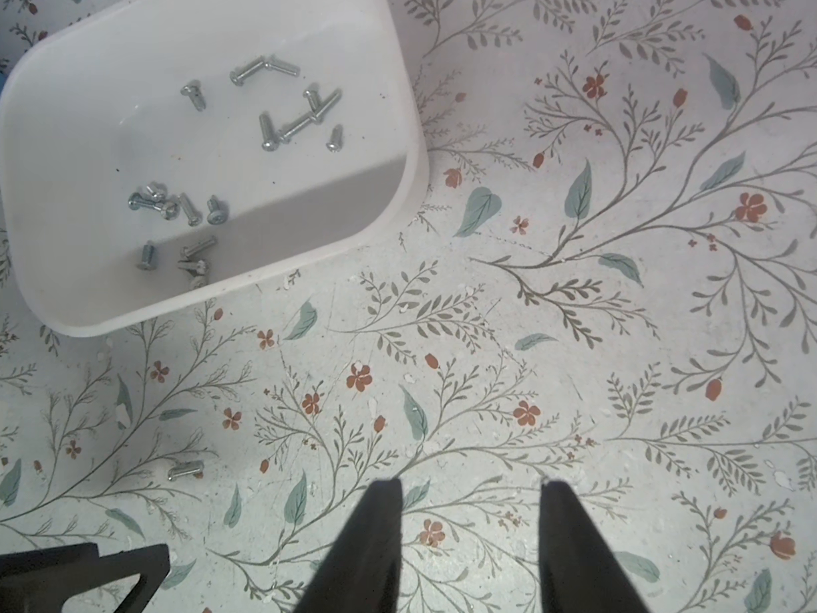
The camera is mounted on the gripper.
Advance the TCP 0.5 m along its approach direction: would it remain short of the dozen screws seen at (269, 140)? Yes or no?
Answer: no
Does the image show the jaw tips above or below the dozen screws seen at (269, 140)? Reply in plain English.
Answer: In the image, the jaw tips are below the dozen screws seen at (269, 140).
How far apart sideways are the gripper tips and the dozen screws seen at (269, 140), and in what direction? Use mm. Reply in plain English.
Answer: Compared with the fingertips, the dozen screws seen at (269, 140) sits off to the side by 131 mm left.
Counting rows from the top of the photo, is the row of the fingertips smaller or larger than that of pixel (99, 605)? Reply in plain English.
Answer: The row number is smaller for the fingertips.
